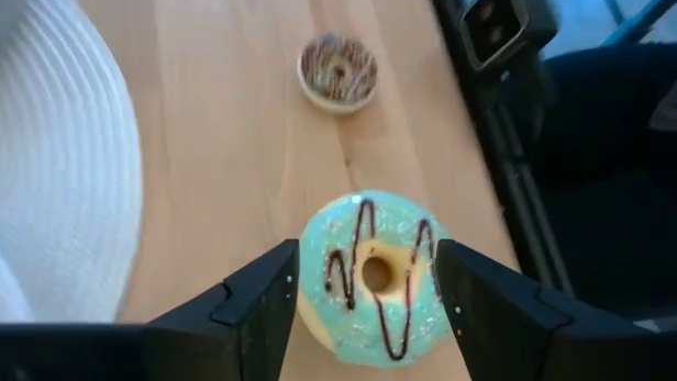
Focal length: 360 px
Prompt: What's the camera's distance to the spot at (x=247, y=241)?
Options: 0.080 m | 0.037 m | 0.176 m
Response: 0.176 m

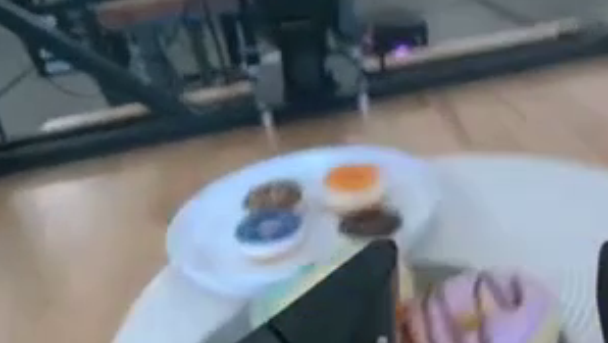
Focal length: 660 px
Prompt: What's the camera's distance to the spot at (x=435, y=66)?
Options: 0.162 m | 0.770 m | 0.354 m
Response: 0.770 m

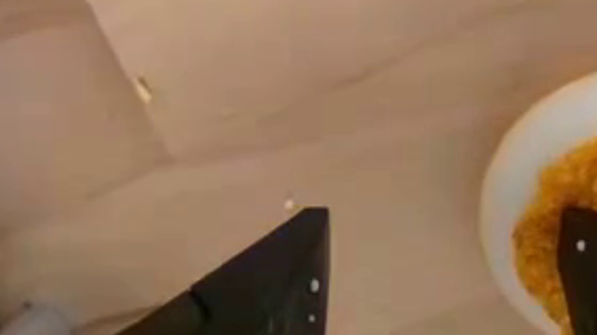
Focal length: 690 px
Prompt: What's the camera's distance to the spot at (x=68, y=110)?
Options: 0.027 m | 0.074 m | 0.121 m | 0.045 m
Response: 0.121 m

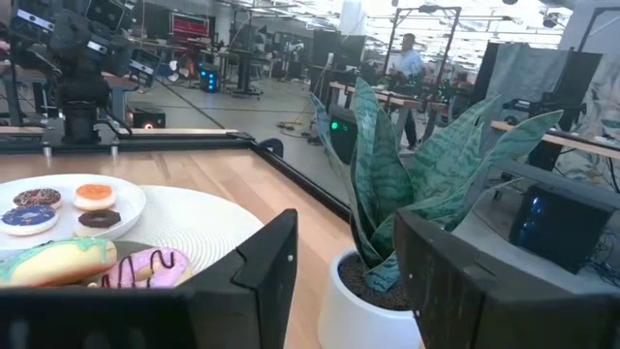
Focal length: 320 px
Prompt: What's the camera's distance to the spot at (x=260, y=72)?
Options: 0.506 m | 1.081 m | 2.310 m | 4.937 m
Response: 4.937 m

